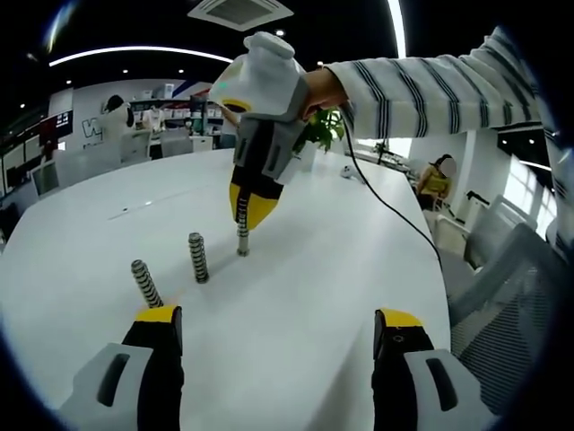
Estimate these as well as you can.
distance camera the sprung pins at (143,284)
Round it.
0.12 metres
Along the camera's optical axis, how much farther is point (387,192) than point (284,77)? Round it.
0.54 metres
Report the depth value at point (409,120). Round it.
0.15 metres
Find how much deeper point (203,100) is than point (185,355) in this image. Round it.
3.23 metres
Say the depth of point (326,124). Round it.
0.66 metres
